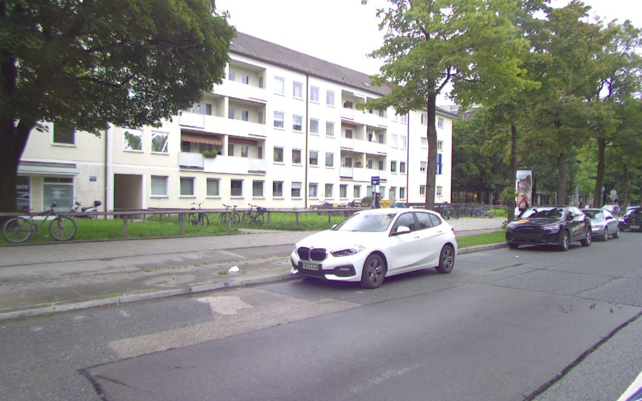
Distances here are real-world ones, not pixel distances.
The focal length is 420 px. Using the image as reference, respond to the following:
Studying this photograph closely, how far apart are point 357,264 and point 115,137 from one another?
24035 millimetres

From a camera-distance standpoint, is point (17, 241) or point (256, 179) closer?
point (17, 241)

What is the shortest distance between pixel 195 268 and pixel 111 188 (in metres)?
20.6

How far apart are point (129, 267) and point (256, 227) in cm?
1051

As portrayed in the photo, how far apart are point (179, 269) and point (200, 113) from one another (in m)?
24.1

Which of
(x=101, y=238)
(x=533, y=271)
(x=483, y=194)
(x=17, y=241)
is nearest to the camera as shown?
(x=533, y=271)

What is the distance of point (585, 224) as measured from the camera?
16.3 metres

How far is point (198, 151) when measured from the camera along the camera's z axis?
1279 inches

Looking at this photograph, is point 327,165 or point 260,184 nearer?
point 260,184

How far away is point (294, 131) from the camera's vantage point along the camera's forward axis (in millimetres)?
38065

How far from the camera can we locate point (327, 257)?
7.74 metres

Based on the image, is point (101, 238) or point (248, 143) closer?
point (101, 238)

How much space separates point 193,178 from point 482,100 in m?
21.4

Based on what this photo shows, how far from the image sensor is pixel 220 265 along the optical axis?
935 cm

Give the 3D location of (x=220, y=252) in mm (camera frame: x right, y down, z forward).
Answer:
(-2608, 1305, 10819)

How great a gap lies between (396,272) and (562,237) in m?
8.89

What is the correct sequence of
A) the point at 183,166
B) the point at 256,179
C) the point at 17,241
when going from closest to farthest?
the point at 17,241 → the point at 183,166 → the point at 256,179

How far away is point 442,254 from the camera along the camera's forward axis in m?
9.65

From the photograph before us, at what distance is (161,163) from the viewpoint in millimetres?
28856

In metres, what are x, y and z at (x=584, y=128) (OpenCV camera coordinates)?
(13.50, -3.55, 23.08)

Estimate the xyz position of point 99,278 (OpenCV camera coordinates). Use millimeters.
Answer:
(-4113, 1383, 7561)

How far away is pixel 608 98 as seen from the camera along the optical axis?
2578 centimetres

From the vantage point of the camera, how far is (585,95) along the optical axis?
993 inches
